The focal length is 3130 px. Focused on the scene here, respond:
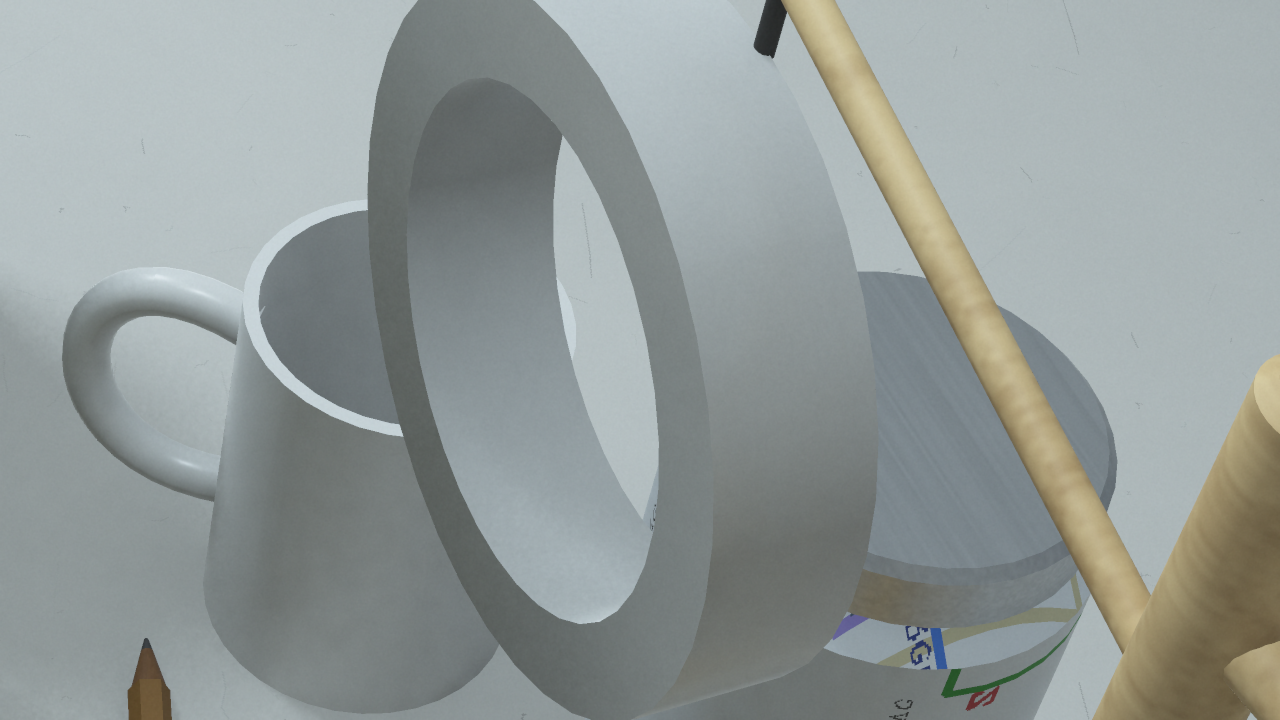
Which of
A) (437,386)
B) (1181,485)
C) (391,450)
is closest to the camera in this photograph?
(437,386)

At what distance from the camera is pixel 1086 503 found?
1.167 ft

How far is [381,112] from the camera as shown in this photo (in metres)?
0.455

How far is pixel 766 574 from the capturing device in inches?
15.60

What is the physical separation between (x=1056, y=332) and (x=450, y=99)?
0.356m

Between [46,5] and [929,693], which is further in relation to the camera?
[46,5]

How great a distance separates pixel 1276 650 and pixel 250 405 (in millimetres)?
310

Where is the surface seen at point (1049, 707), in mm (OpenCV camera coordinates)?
(89, 76, 683)

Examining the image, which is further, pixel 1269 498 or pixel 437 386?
pixel 437 386

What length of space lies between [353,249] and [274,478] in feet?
0.178

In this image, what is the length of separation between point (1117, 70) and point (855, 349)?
0.471 m

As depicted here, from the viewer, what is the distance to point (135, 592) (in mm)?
657

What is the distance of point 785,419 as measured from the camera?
0.387 metres

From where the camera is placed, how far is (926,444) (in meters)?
0.527

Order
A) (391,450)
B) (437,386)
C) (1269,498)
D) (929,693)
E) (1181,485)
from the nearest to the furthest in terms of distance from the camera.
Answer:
(1269,498), (437,386), (929,693), (391,450), (1181,485)

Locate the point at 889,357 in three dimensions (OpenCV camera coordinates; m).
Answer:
(0.043, 0.000, 0.540)

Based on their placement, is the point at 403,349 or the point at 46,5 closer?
the point at 403,349

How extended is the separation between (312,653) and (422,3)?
23.1cm

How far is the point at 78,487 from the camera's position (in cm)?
67.4

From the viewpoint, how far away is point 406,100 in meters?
0.446

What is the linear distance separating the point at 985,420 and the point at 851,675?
1.97 inches

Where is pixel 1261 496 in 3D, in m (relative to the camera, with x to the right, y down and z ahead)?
(0.063, 0.014, 0.316)

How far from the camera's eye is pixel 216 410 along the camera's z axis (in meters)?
0.697
